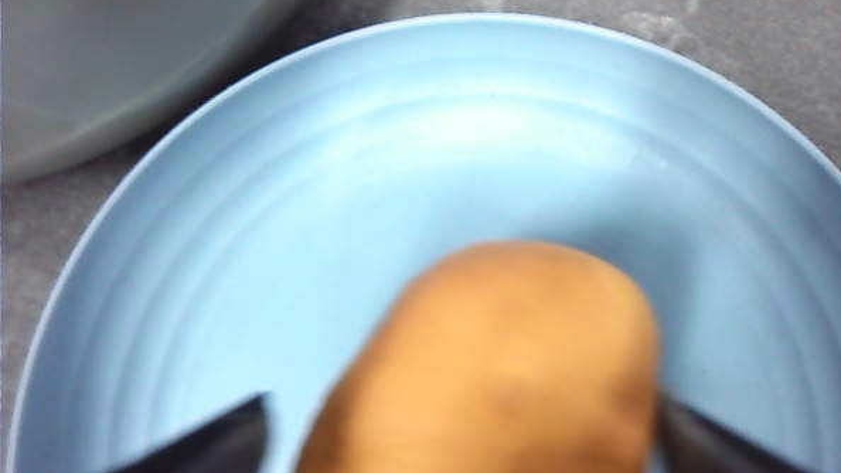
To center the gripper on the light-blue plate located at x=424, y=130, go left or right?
left
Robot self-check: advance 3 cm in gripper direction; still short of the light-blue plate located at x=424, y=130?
yes
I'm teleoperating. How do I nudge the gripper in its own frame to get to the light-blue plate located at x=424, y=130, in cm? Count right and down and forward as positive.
[-1.0, -5.0, 5.5]
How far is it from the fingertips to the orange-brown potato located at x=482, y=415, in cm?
3.2
